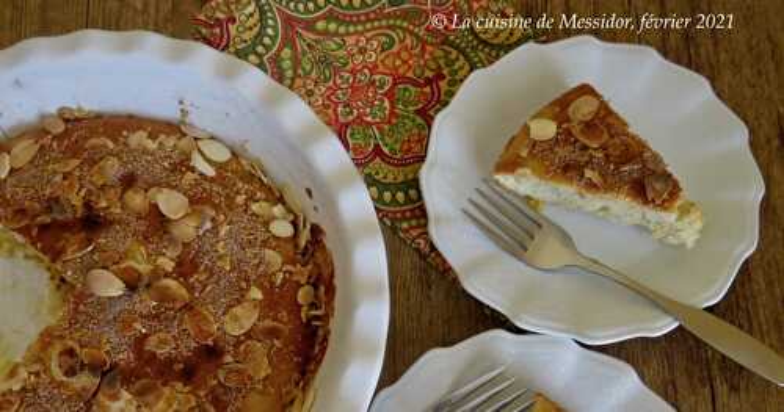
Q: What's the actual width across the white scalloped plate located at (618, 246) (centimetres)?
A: Looks like 18.9 cm.
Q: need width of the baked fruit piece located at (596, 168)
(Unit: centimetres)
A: Just about 5.6 cm.
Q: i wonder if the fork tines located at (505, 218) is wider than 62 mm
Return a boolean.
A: False
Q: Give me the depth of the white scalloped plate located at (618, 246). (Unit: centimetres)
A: It's roughly 81.6 cm from the lens.
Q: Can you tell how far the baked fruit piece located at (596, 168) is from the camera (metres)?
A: Its depth is about 0.809 m.
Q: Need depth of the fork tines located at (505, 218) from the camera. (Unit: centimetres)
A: About 81.4 cm from the camera.
